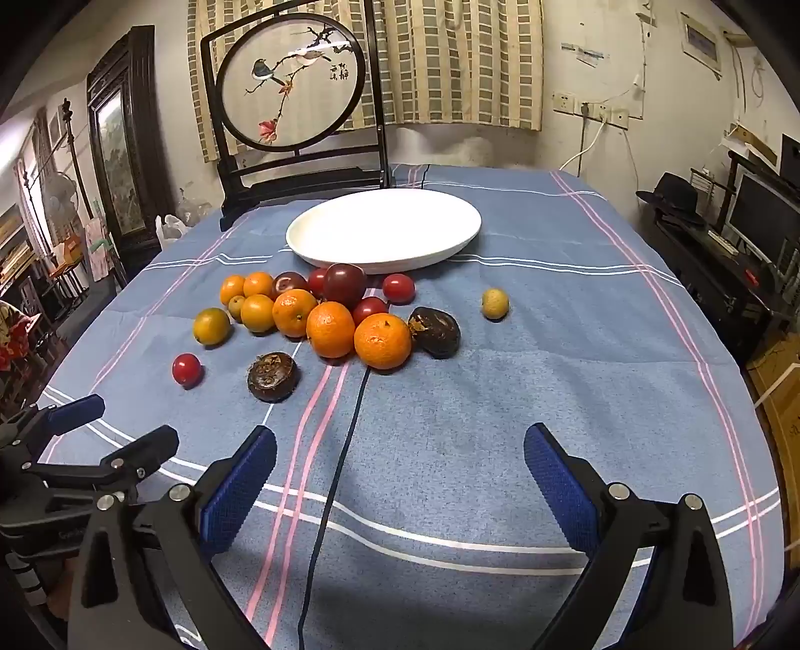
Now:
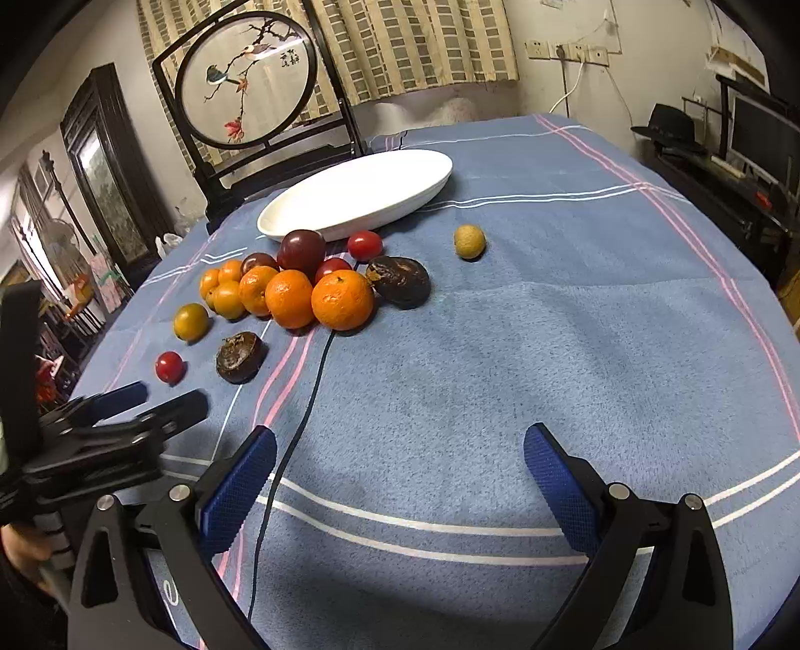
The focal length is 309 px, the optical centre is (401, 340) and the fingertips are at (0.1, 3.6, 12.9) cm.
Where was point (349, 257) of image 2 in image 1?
[382, 295]
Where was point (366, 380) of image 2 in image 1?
[404, 420]
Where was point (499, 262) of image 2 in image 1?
[518, 327]
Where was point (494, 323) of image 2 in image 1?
[513, 383]
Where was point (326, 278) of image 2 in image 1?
[372, 319]
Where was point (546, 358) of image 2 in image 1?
[552, 418]
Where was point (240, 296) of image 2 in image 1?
[274, 314]
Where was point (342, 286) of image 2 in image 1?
[389, 331]
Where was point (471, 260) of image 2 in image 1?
[494, 320]
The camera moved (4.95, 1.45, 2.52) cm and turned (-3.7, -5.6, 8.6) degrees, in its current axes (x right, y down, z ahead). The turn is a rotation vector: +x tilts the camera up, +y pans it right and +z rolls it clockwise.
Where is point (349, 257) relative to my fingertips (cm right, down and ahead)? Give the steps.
Match in image 1: (382, 295)
Lens distortion: small
With the camera's turn undone = (382, 295) rotated by (3.7, 5.6, -8.6) degrees = (404, 276)
Shift in x = 404 − 349 = 55 px
Pixels from centre = 404 − 401 = 3 px
Depth = (focal length × move right − pixels from centre × move ahead) / shift = (309 × 4.95 − 3 × 2.52) / 55 = (1529.55 − 7.56) / 55 = 1521.99 / 55 = 27.7 cm
Right of the camera ≈ -4.8 cm
Down from the camera ≈ -7.7 cm
From the fingertips = (right, down, depth) − fingertips = (-4.8, -7.7, 27.7) − (0.1, 3.6, 12.9) = (-4.9, -11.3, 14.8) cm
Between the fingers? no
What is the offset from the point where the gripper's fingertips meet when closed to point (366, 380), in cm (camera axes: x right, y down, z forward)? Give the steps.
Match in image 1: (404, 420)
Lens distortion: small
With the camera's turn undone = (404, 420) rotated by (3.7, 5.6, -8.6) degrees = (444, 396)
Shift in x = 444 − 366 = 78 px
Pixels from centre = 444 − 401 = 43 px
Depth = (focal length × move right − pixels from centre × move ahead) / shift = (309 × 4.95 − 43 × 2.52) / 78 = (1529.55 − 108.36) / 78 = 1421.19 / 78 = 18.2 cm
Right of the camera = (x − centre x) × depth / focal length = (366 − 401) × 18.2 / 309 = -2.1 cm
Down from the camera = (y − centre y) × depth / focal length = (380 − 340) × 18.2 / 309 = 2.4 cm
From the fingertips = (right, down, depth) − fingertips = (-2.1, 2.4, 18.2) − (0.1, 3.6, 12.9) = (-2.2, -1.2, 5.3) cm
Between the fingers? no
